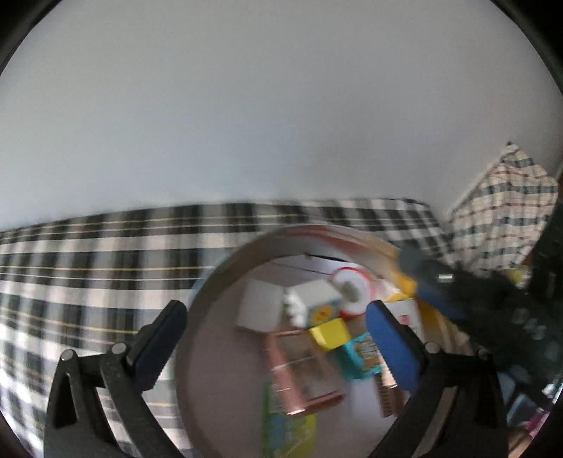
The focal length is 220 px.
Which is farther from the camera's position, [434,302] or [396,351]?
[434,302]

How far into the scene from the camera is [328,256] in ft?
0.82

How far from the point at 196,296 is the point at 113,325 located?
12.2 cm

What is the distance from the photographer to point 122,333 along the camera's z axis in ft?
0.53

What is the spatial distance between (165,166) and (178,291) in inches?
5.60

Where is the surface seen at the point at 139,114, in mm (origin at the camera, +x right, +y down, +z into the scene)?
(-137, -127, 157)

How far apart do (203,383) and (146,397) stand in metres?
0.06

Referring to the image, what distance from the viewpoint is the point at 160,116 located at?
0.17 meters

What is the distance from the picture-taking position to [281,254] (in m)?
0.23

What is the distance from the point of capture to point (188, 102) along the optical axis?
0.17 metres

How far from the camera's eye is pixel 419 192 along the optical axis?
0.38m

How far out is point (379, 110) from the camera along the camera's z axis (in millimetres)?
211

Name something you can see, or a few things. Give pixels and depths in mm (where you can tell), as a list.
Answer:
- red-rimmed tape roll (352, 289): 225 mm
- round metal tin (225, 268): 174 mm
- black-and-white plaid cloth (88, 254)
- yellow block (329, 333): 172 mm

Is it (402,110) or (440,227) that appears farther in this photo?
(440,227)

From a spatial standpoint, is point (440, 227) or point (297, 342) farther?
point (440, 227)

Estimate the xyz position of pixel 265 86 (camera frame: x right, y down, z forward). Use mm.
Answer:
(-9, -152, 171)

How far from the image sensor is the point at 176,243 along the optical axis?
236 millimetres

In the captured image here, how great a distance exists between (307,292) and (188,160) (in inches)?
7.58
